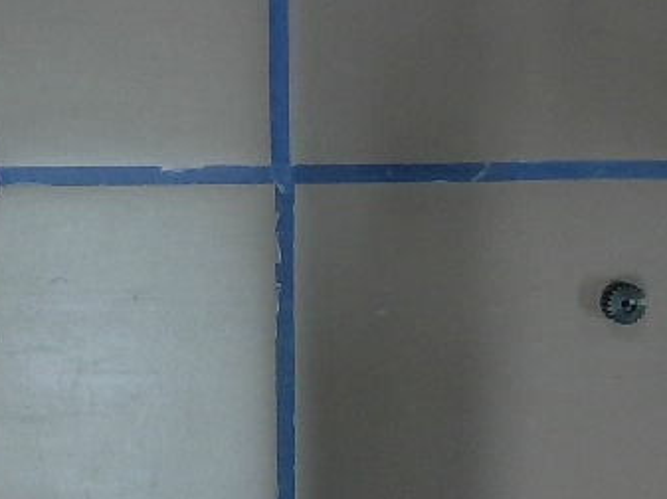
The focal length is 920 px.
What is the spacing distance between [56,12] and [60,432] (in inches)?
8.69

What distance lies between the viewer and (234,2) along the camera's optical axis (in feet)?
1.525

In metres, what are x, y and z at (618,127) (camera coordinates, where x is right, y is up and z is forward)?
(0.147, 0.063, 0.489)

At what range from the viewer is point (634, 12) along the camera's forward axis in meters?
0.482

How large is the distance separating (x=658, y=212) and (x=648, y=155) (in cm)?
3.1

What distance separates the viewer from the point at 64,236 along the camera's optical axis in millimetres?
472

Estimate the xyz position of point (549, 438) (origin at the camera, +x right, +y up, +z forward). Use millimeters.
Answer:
(116, -102, 506)

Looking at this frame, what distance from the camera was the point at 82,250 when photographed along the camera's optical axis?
0.473 metres

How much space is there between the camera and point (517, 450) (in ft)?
1.658

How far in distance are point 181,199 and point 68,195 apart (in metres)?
0.059

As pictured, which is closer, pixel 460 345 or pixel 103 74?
pixel 103 74

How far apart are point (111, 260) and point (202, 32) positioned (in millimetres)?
127

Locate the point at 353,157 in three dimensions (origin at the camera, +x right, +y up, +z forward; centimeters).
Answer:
(1.0, 4.8, 47.9)

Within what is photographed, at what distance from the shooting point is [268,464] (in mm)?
495

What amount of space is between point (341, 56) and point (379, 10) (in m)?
0.030

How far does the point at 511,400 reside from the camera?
50.2 centimetres

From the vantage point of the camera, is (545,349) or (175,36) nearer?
(175,36)

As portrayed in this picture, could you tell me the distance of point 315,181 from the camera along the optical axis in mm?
479

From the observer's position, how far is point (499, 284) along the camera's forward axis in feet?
1.619

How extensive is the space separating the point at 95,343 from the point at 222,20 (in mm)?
181

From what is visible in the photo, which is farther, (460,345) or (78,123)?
(460,345)
